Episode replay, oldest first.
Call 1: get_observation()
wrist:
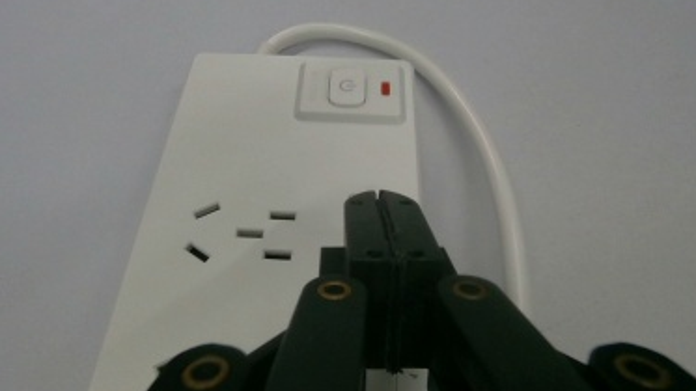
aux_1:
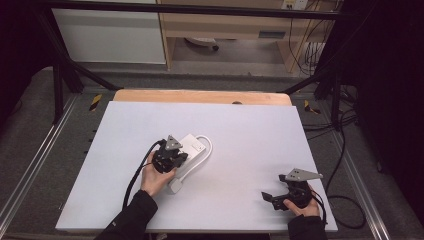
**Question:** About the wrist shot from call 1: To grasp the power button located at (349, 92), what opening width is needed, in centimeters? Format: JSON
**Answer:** {"answer_cm": 1.3}

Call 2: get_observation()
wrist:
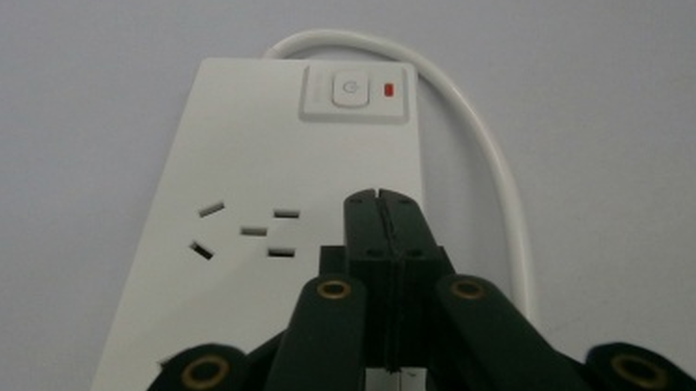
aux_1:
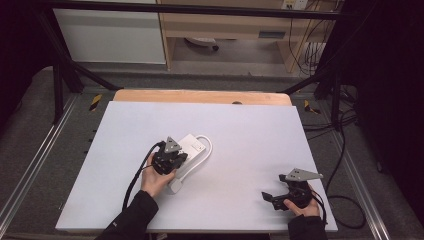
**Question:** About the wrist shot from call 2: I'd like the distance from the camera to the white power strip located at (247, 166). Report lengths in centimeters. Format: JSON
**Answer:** {"answer_cm": 13.3}

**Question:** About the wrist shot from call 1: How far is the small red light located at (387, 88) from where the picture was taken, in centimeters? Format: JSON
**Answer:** {"answer_cm": 14.7}

